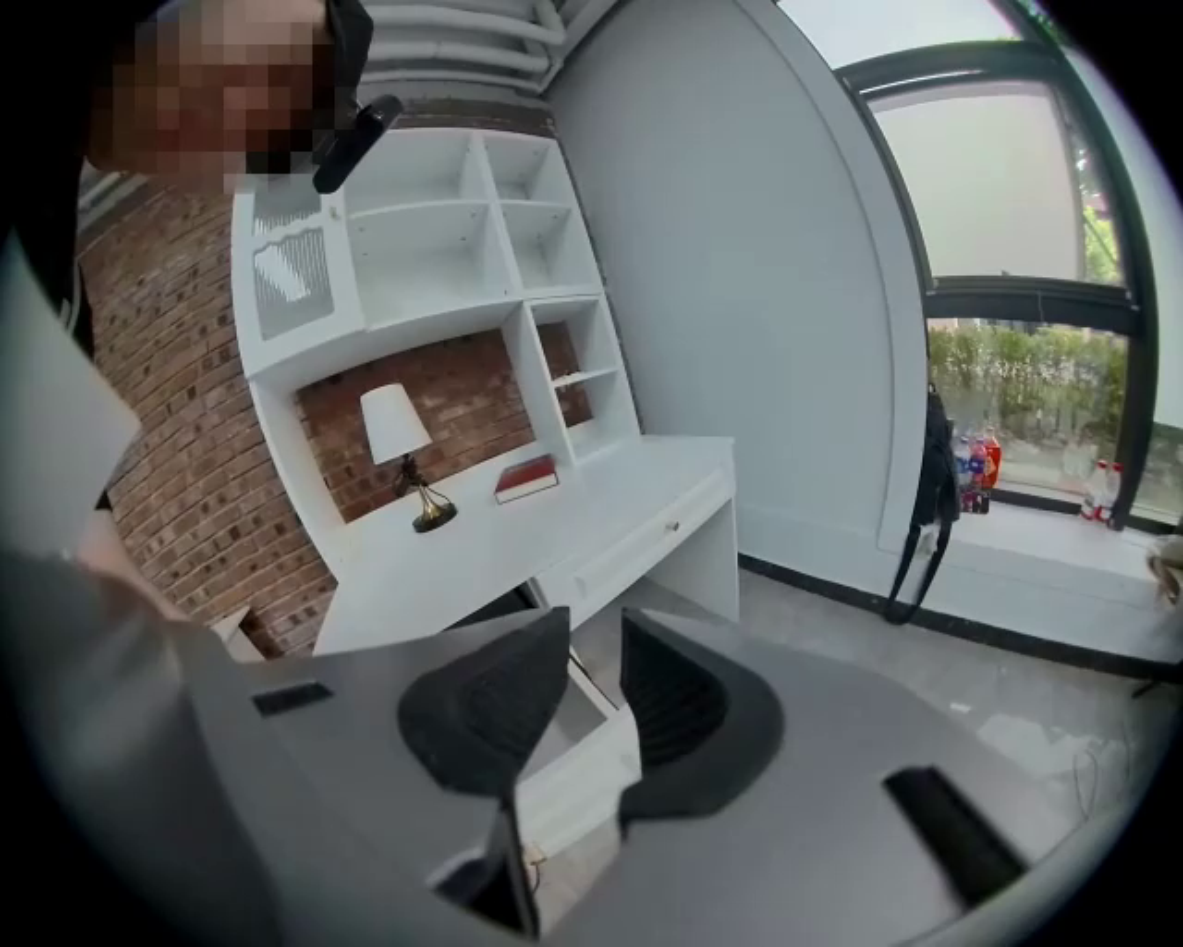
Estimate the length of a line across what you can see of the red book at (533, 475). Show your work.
Actual size ≈ 16.9 cm
Edge pixels: (496, 488), (554, 469)
Size in pixels = √((554 − 496)² + (488 − 469)²) = 61 px
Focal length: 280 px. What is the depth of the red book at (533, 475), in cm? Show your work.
Distance = focal length × actual size / size in pixels = 280 × 16.9 / 61 = 77.6 cm
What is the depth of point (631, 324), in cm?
118.6
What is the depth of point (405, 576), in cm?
47.9
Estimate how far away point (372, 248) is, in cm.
55.6
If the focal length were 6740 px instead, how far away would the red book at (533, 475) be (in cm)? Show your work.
Distance = focal length × actual size / size in pixels = 6740 × 16.9 / 61 = 1867.3 cm
